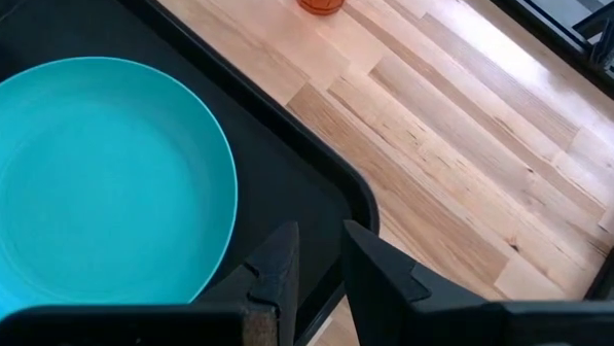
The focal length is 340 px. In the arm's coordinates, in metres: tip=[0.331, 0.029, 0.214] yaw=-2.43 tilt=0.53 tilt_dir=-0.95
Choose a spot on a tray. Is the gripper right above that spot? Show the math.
Tray: at (23, 28)
Spot straight below the gripper: (288, 234)
Offset right in the picture ≈ -0.272 m
Offset up in the picture ≈ 0.203 m
Picture right, in the arm's axes = (cos(yaw), sin(yaw)) = (cos(-2.43), sin(-2.43)) = (-0.757, -0.653)
Picture up, in the arm's axes = (-sin(yaw), cos(yaw)) = (0.653, -0.757)
Move = offset right × picture right + offset up × picture up = -0.272 × (-0.757, -0.653) + 0.203 × (0.653, -0.757) = (0.338, 0.024) m
New position = tip + move = (0.331, 0.029) + (0.338, 0.024) = (0.669, 0.053) m
Distance to move = √(0.338² + 0.024²) = 0.339 m
Lined up (within 0.02 m)? 0.339 ≥ 0.02, so no
